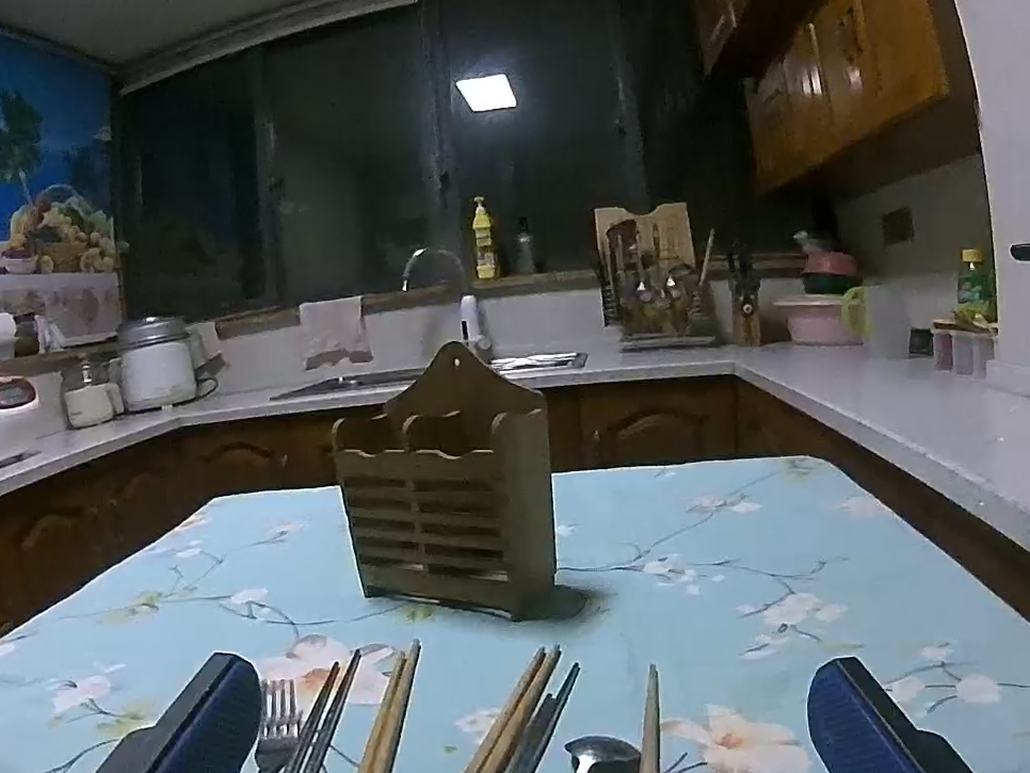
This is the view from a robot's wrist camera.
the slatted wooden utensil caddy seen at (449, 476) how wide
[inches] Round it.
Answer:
6
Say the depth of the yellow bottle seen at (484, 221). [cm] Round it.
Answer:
192
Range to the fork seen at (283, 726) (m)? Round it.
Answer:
0.33
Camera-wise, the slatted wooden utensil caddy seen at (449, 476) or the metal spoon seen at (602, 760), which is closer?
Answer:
metal spoon
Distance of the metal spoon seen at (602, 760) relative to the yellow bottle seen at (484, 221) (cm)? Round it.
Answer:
188
